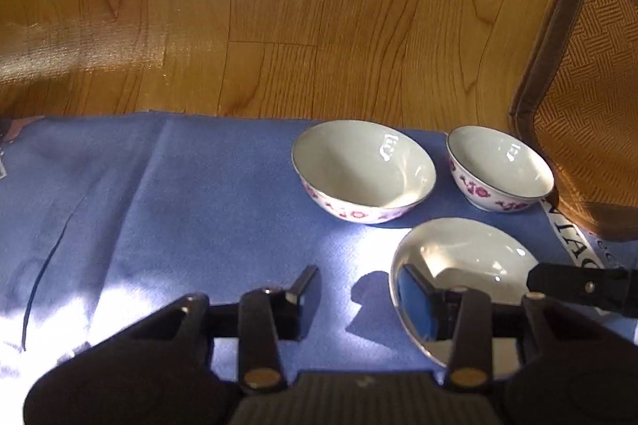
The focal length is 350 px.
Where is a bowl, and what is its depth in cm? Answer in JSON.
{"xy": [363, 171], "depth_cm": 24.8}
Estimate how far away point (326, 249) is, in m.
0.209
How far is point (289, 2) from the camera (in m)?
0.285
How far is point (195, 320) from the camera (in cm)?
7.7
